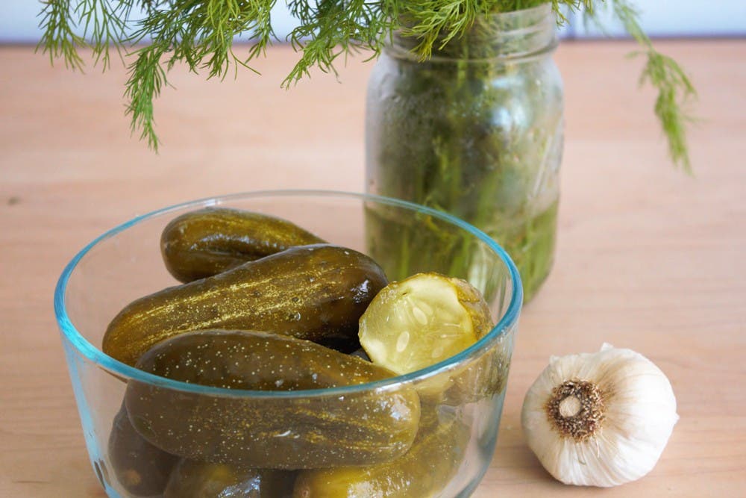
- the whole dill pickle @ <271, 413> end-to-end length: 4 inches
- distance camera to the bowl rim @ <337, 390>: 18 inches
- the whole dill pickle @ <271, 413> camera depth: 18 inches
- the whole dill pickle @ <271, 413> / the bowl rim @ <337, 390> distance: 1 inch
